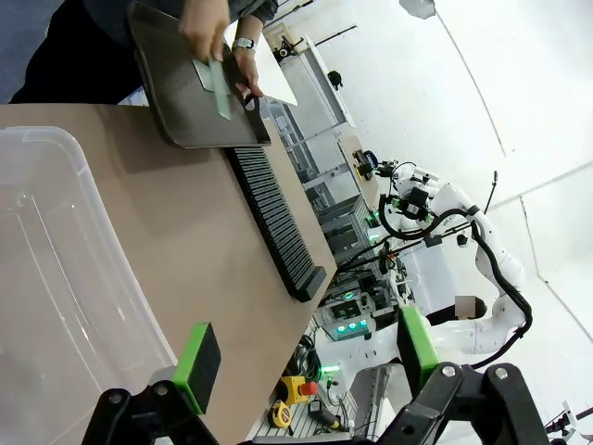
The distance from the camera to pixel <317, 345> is one hundred seven centimetres.
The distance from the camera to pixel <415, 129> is four hundred eighteen centimetres.
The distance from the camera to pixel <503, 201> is four hundred four centimetres.
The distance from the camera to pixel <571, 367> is two hundred forty centimetres.
